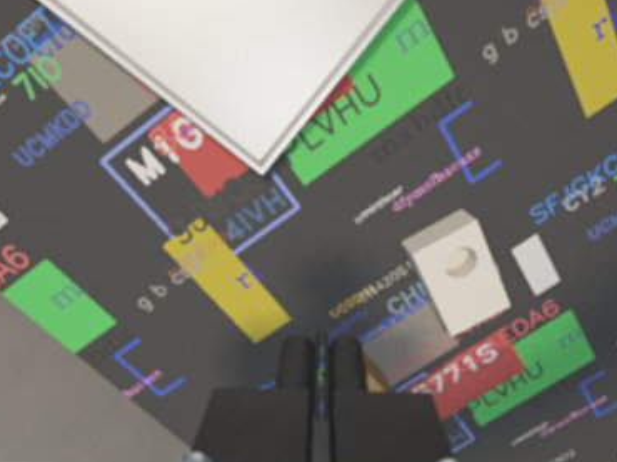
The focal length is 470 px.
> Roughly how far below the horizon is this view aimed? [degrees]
68
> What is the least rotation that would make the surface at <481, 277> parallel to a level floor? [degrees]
1
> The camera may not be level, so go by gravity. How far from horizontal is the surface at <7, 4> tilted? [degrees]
0
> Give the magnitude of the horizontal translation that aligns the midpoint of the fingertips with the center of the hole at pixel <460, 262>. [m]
0.116
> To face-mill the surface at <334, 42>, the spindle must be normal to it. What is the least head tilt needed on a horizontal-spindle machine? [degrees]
90
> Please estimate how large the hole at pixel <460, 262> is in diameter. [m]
0.020
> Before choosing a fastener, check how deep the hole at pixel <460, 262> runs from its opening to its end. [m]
0.012
